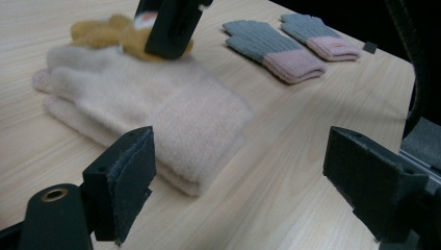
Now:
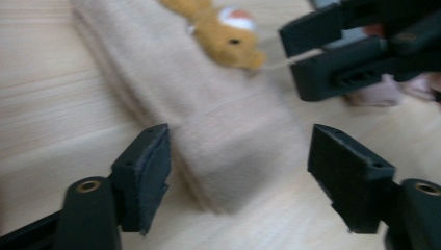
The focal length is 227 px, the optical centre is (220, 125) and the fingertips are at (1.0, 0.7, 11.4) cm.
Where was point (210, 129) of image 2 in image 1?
[163, 124]
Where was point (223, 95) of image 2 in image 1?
[165, 94]
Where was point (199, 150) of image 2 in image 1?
[160, 143]
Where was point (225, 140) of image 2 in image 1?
[178, 128]
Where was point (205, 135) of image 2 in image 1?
[161, 130]
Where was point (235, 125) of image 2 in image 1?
[183, 114]
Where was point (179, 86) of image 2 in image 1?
[129, 101]
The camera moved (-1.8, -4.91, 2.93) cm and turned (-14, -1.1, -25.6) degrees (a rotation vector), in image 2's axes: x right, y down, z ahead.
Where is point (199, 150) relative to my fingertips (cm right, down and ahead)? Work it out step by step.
In image 1: (160, 143)
Lens distortion: small
With the camera's turn undone = (160, 143) rotated by (14, 1.1, 25.6) degrees = (174, 62)
Disparity in y = 62 - 150 = -88 px
Pixels from centre = 62 - 125 = -63 px
Depth = (focal length * move down - pixels from centre * move ahead) / disparity = (227 * (-4.91) - (-63) * 2.93) / (-88) = (-1114.57 - (-184.59)) / (-88) = -929.98 / (-88) = 10.6 cm
Right of the camera = (x - centre x) * depth / focal length = (199 - 220) * 10.6 / 227 = -1.0 cm
Down from the camera = (y - centre y) * depth / focal length = (150 - 125) * 10.6 / 227 = 1.2 cm
Offset = (right, down, depth) - fingertips = (-1.0, 1.2, 10.6) - (1.0, 0.7, 11.4) = (-2.0, 0.5, -0.8) cm
Between the fingers? yes
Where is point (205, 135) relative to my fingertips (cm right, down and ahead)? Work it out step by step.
In image 1: (161, 130)
Lens distortion: small
With the camera's turn undone = (161, 130) rotated by (14, 1.1, 25.6) degrees = (180, 49)
Disparity in y = 49 - 135 = -86 px
Pixels from centre = 49 - 125 = -76 px
Depth = (focal length * move down - pixels from centre * move ahead) / disparity = (227 * (-4.91) - (-76) * 2.93) / (-86) = (-1114.57 - (-222.68)) / (-86) = -891.89 / (-86) = 10.4 cm
Right of the camera = (x - centre x) * depth / focal length = (205 - 220) * 10.4 / 227 = -0.7 cm
Down from the camera = (y - centre y) * depth / focal length = (135 - 125) * 10.4 / 227 = 0.5 cm
Offset = (right, down, depth) - fingertips = (-0.7, 0.5, 10.4) - (1.0, 0.7, 11.4) = (-1.7, -0.2, -1.0) cm
Between the fingers? yes
